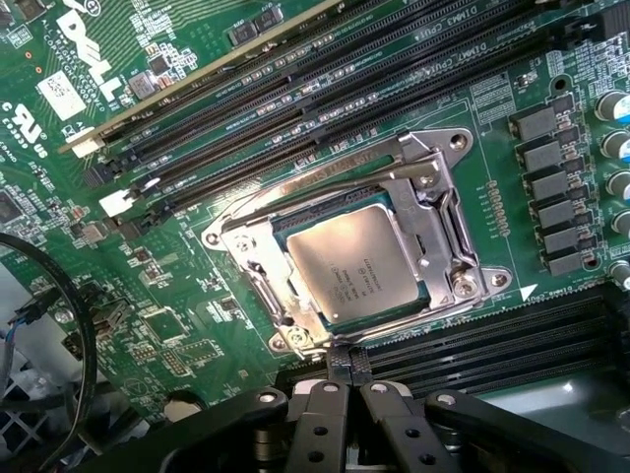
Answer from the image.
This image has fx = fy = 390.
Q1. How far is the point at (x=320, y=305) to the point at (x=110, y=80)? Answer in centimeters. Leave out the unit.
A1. 10.7

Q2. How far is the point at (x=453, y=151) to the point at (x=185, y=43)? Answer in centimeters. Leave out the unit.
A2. 9.1

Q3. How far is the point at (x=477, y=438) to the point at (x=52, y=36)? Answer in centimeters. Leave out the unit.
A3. 16.6

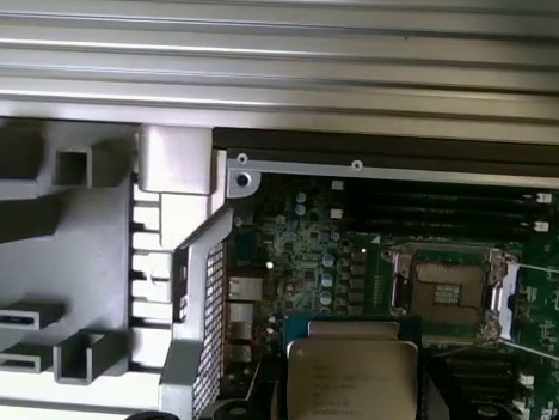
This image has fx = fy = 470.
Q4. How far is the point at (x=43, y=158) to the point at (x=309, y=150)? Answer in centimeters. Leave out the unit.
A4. 27.2

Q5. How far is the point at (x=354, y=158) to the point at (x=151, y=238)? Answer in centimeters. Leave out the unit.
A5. 23.4

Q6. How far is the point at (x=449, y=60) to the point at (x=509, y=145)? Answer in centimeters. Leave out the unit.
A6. 19.3

